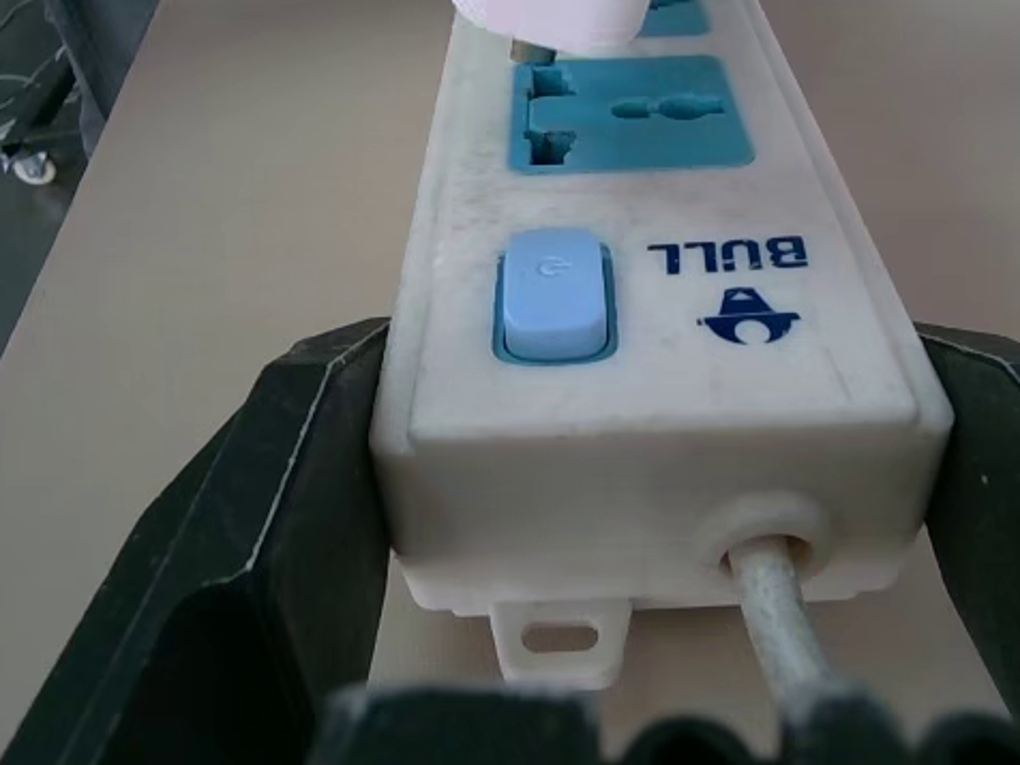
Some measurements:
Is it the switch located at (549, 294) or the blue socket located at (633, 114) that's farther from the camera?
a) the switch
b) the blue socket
b
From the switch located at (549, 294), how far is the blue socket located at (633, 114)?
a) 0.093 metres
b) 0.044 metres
b
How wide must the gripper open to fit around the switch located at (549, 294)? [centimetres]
1.1 centimetres.
